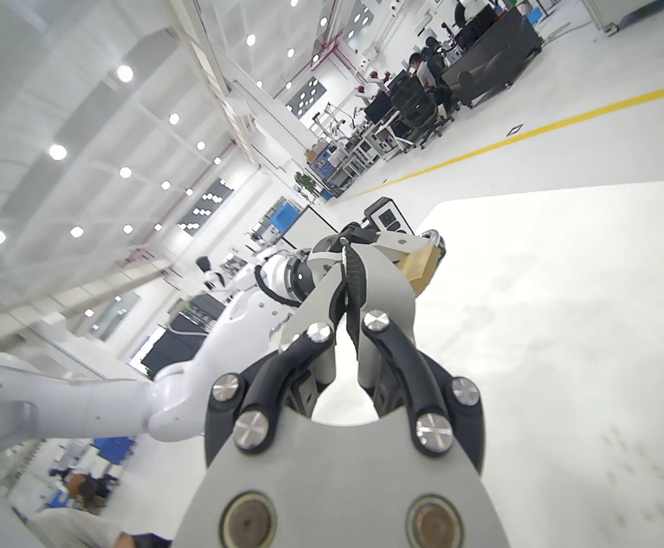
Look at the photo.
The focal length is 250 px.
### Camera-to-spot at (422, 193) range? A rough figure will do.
2.7 m

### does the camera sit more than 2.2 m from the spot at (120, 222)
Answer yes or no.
yes

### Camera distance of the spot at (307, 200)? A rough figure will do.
6.6 m

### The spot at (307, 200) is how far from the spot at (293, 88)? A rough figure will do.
2.8 m

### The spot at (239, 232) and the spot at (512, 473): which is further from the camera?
the spot at (239, 232)

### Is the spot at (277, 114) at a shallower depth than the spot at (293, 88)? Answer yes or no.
yes

